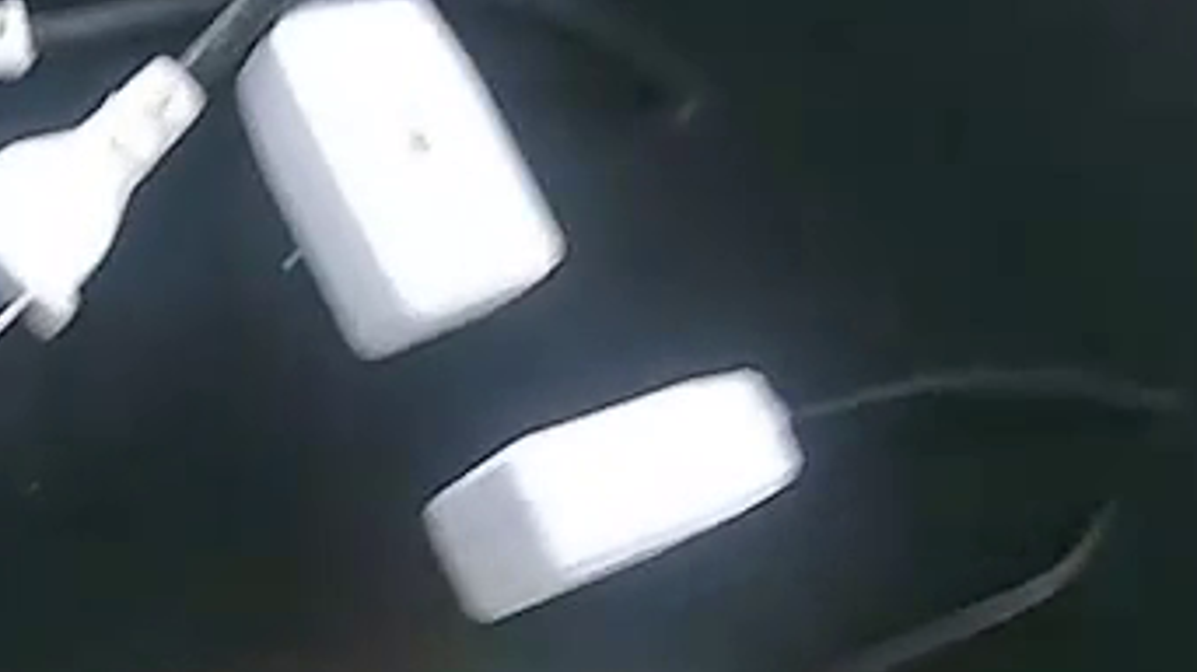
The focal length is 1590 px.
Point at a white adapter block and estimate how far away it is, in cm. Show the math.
Location: (404, 190)
Endpoints: (312, 5), (469, 318)
Size in pixels = sqrt((469 - 312)**2 + (318 - 5)**2) = 350 px
True size ~ 4.9 cm
Depth = focal length * true size / size in pixels = 1590 * 4.9 / 350 = 22.3 cm
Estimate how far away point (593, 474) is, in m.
0.215
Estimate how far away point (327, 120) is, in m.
0.222
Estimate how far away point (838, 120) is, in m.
0.291
